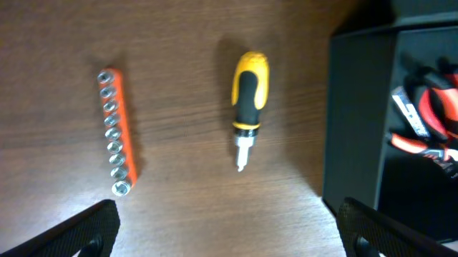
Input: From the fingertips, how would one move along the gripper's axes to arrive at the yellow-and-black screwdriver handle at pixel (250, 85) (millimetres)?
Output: right 18 millimetres, up 19 millimetres, forward 122 millimetres
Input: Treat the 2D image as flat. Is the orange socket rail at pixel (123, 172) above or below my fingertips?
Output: above
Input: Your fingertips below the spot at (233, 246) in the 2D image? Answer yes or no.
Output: no
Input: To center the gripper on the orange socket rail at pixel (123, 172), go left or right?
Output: left
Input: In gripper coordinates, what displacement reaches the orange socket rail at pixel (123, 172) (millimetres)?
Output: left 102 millimetres, down 64 millimetres, forward 111 millimetres
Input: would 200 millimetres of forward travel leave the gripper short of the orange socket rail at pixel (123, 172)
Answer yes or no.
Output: no
